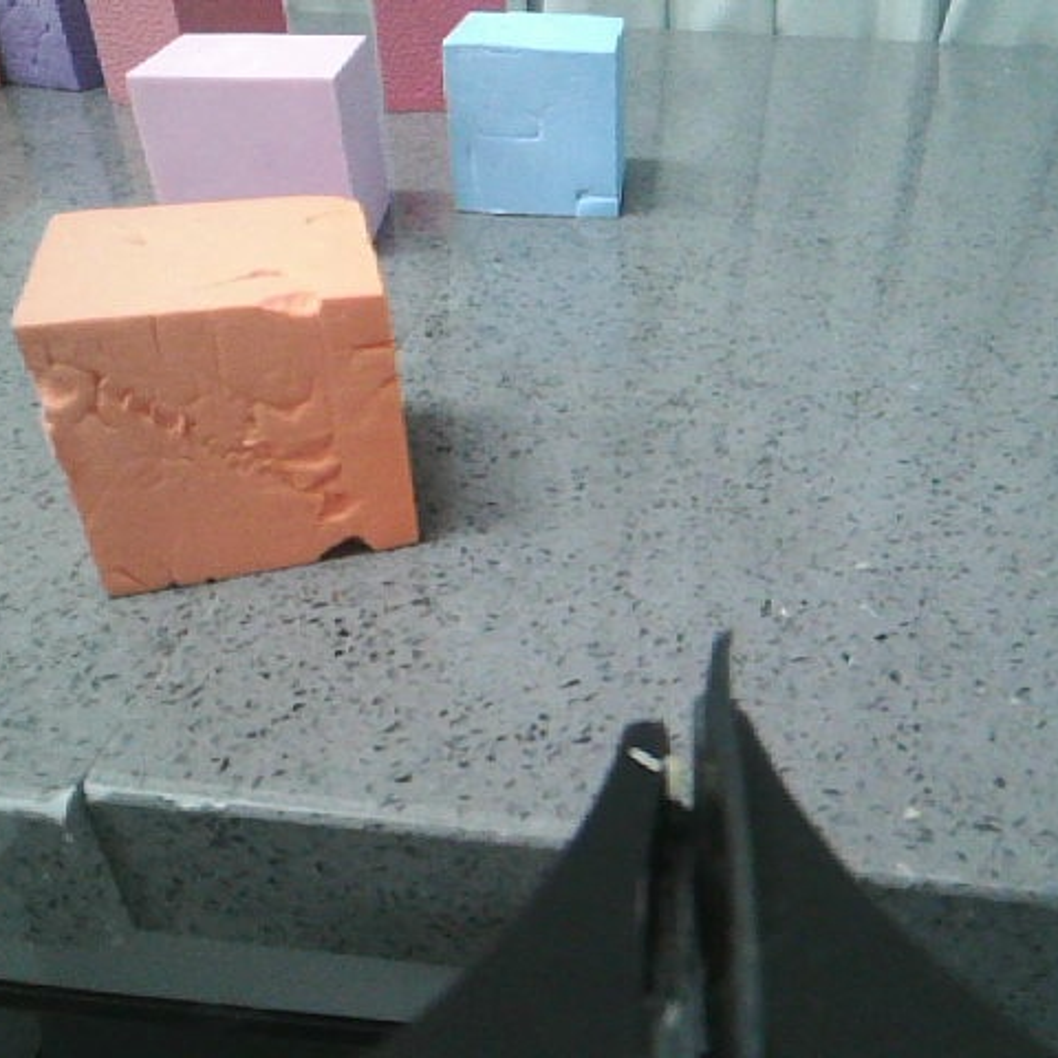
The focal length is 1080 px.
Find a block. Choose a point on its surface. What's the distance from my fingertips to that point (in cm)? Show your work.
Where the fingertips would meet: at (697, 801), depth ≈ 11.7 cm
Block: at (208, 340), depth ≈ 19.9 cm
Forward = object depth - fingertip depth = 19.9 - 11.7 = 8.2 cm
Right of the fingertips ≈ -8.7 cm
Down from the fingertips ≈ -6.2 cm
Total distance = √(forward² + right² + down²) = √(8.2² + (-8.7)² + (-6.2)²) = 13.5 cm
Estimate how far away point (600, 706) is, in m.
0.199
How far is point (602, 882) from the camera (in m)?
0.082
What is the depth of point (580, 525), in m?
0.246
